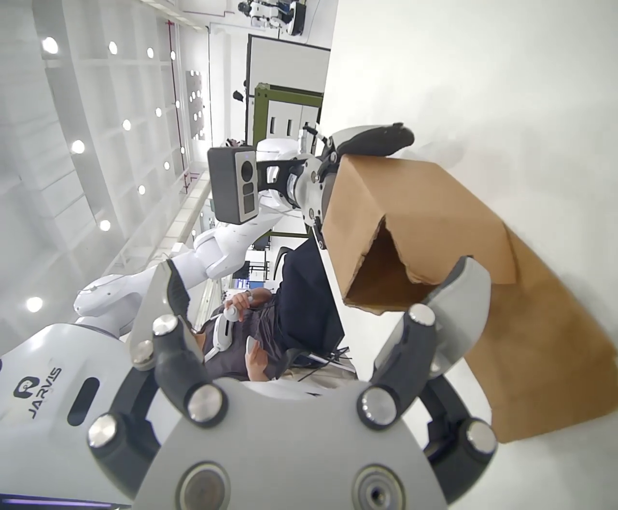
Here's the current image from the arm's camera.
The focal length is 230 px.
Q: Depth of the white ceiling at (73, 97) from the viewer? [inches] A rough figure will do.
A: Approximately 151 inches.
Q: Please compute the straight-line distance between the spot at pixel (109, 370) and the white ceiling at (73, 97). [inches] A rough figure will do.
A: About 232 inches apart.
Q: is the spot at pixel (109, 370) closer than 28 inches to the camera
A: Yes.
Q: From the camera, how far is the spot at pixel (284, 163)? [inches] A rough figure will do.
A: The camera is 11 inches from the spot at pixel (284, 163).
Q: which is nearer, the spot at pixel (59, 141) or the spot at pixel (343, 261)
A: That would be the spot at pixel (343, 261).
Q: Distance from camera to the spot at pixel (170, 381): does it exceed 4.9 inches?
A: No.
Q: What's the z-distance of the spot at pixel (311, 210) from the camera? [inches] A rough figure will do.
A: Estimated at 10 inches.
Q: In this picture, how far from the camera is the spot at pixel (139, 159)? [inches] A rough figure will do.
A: 212 inches or so.
